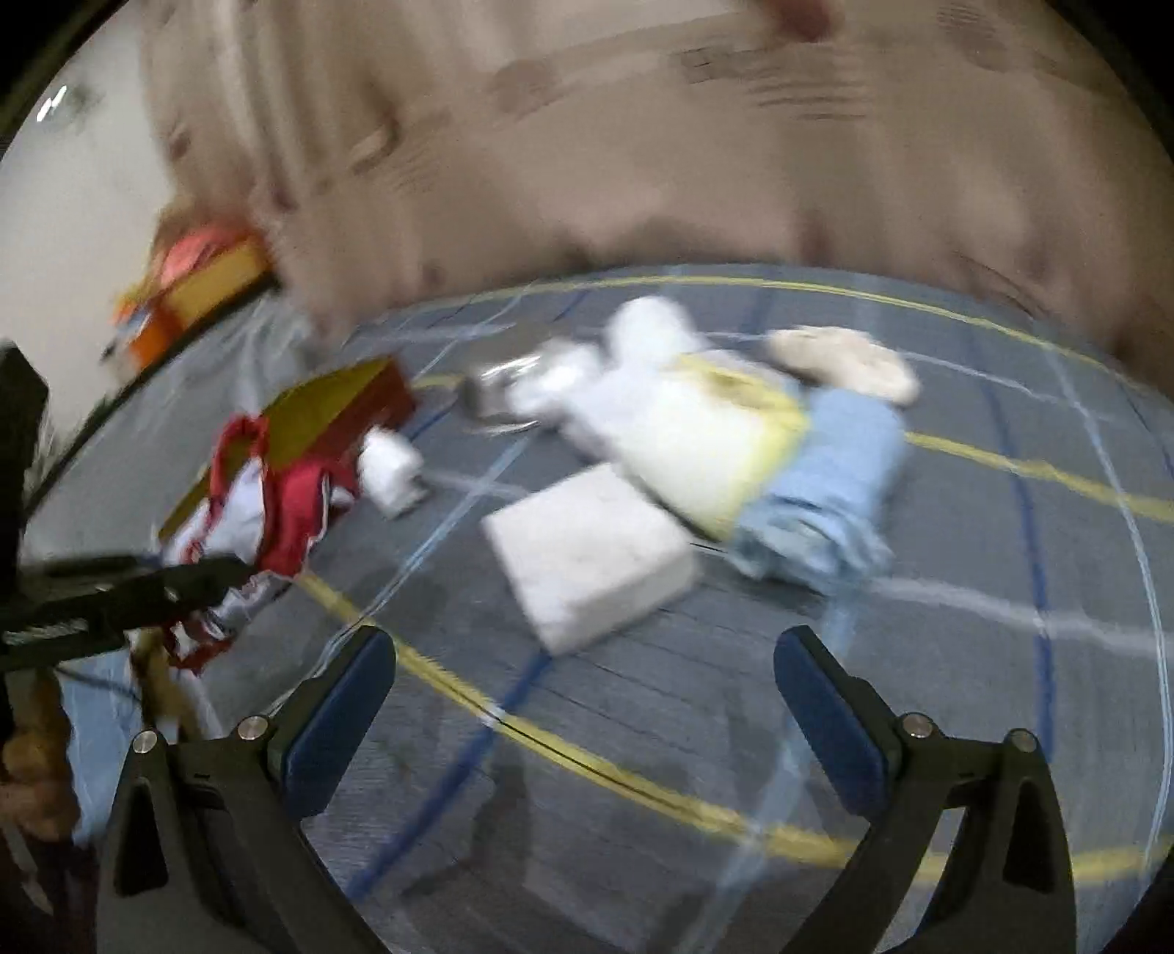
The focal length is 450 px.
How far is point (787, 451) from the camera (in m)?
0.183
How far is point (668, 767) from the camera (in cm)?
13.8
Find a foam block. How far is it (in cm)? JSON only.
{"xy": [588, 558], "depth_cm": 18.4}
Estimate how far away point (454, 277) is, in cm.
62.5
